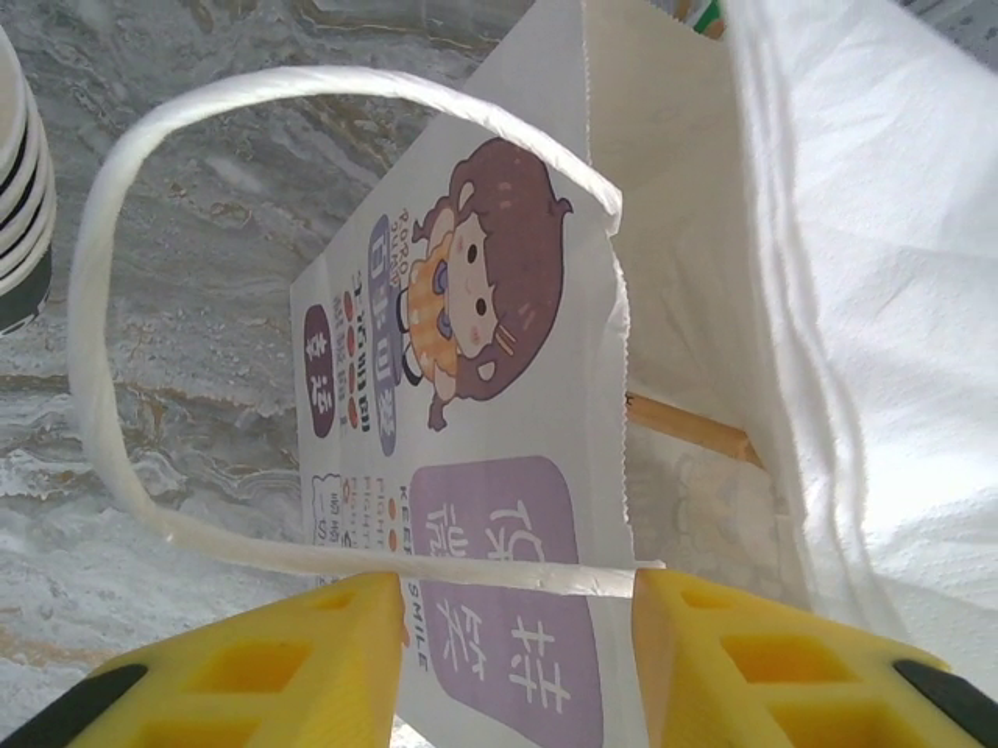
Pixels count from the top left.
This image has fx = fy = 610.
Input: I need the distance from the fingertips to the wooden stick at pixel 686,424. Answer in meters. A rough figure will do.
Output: 0.16
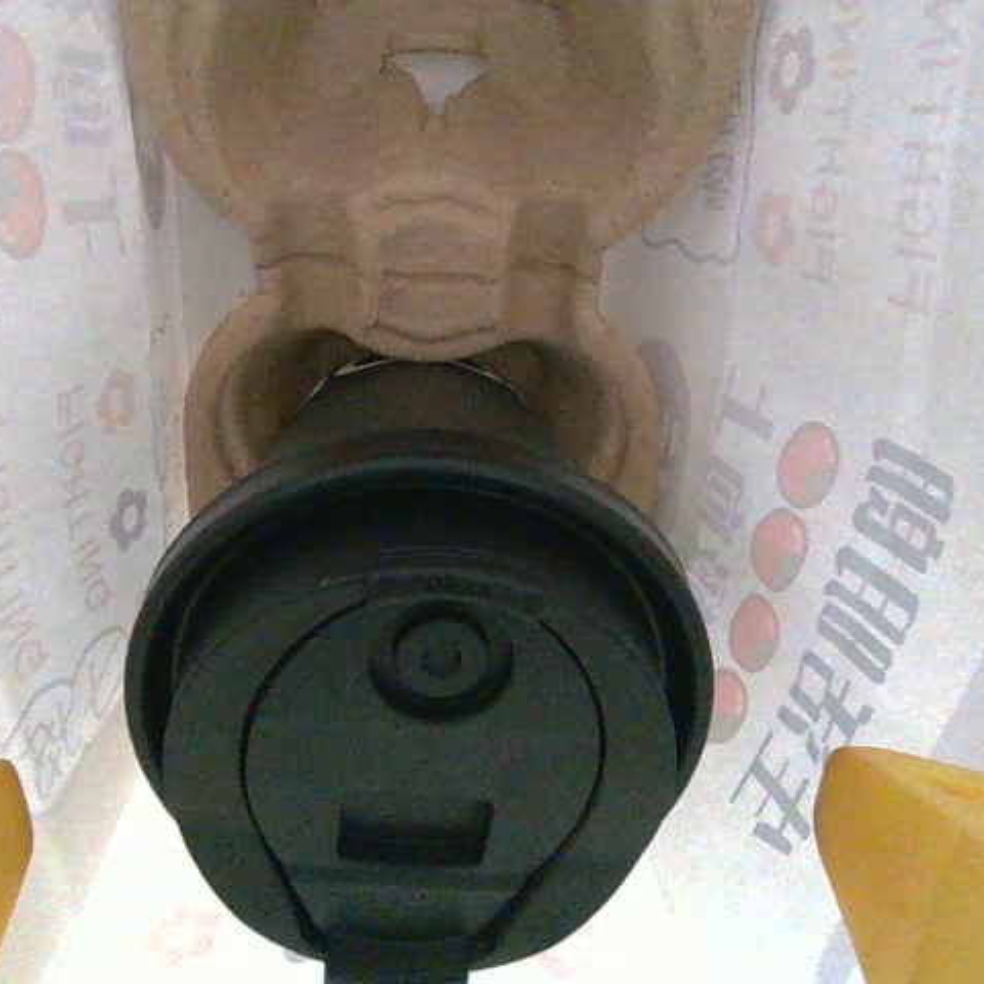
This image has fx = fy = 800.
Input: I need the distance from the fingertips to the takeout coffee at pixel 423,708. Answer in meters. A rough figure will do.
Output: 0.01
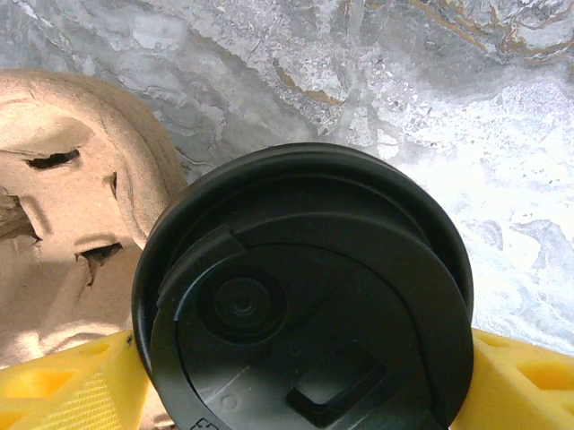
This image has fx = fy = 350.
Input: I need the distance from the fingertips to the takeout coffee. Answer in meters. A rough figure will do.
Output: 0.03
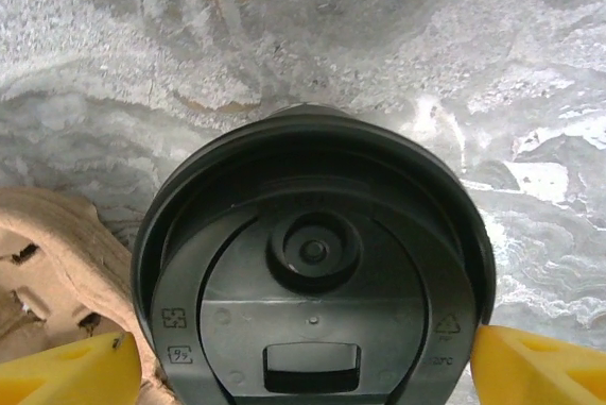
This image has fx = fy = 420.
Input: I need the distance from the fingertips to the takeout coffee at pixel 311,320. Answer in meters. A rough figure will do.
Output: 0.01
